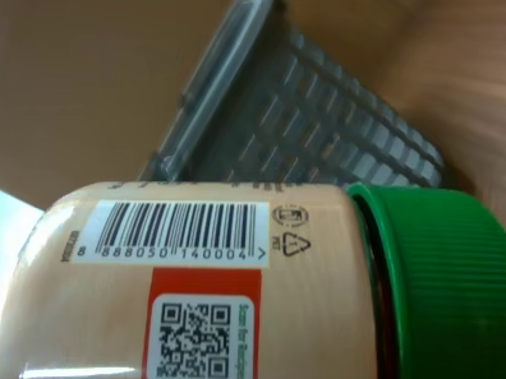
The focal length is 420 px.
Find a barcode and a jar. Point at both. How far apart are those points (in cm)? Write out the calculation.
Barcode: at (139, 231), depth ≈ 7.2 cm
Jar: at (220, 301), depth ≈ 6.4 cm
Difference across the image ≈ 1.8 cm
Depth difference = 7.2 - 6.4 = 0.8 cm
Straight-line distance = sqrt(difference across the image^2 + depth difference^2) = sqrt(1.8^2 + 0.8^2) = 2.0 cm
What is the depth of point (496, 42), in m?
0.483
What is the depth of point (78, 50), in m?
0.727
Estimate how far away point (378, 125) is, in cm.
37.7
